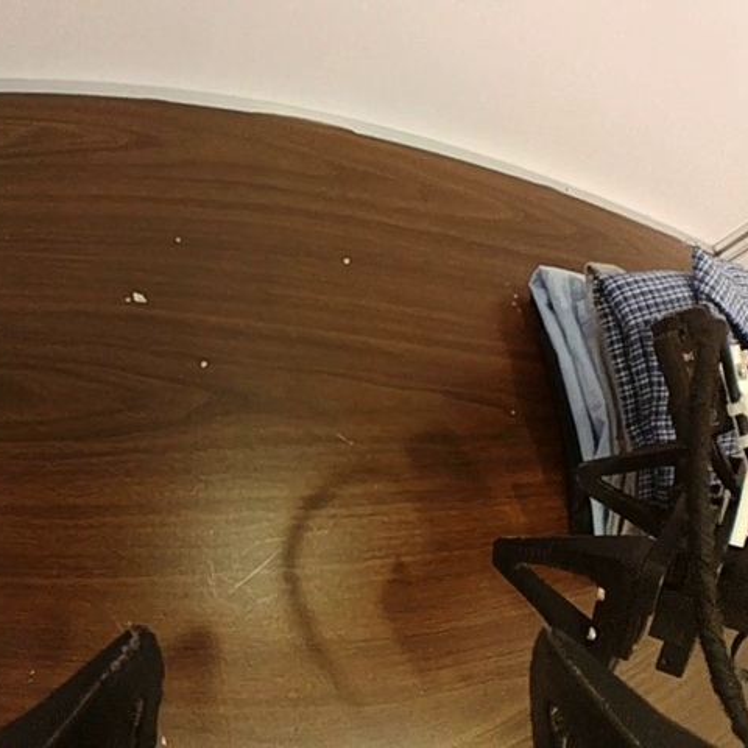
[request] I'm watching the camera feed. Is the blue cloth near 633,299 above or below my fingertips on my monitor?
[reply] Above.
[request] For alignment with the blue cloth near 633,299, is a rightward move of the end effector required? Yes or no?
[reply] Yes.
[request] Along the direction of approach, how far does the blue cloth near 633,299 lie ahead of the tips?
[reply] 223 millimetres.
